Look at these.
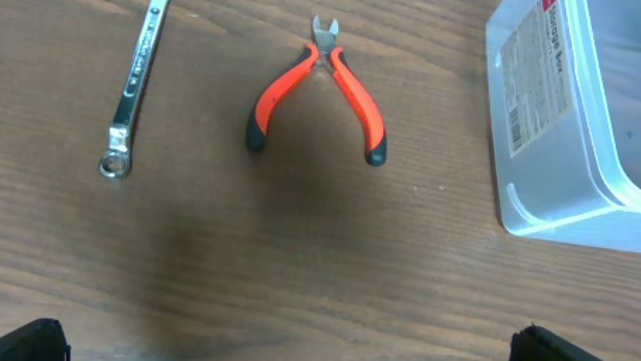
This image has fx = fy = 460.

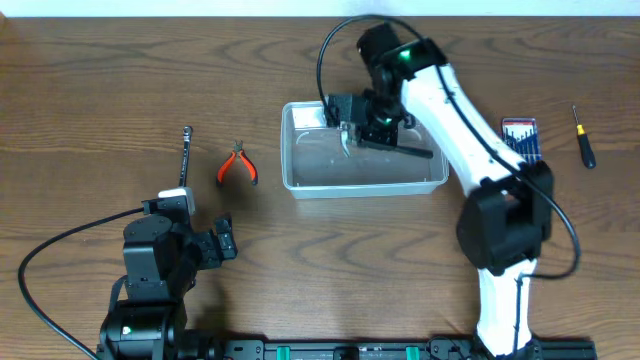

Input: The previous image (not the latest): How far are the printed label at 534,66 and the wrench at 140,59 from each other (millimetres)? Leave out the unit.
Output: 221
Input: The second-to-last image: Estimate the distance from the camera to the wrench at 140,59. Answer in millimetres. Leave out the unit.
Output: 271
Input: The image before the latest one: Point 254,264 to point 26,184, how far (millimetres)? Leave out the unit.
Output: 131
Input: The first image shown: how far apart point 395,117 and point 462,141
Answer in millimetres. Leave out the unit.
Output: 47
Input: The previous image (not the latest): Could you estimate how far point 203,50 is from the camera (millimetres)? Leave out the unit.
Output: 288
